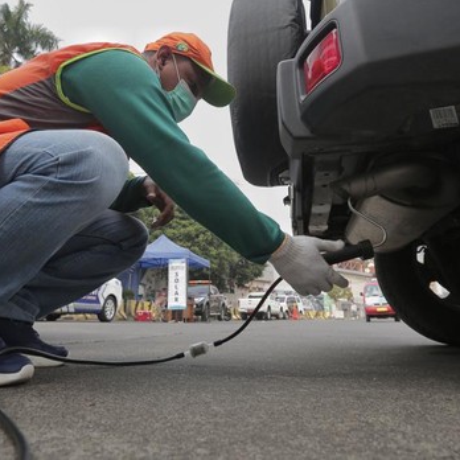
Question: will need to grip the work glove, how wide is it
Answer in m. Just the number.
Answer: 0.12

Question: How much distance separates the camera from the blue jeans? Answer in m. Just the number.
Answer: 1.34

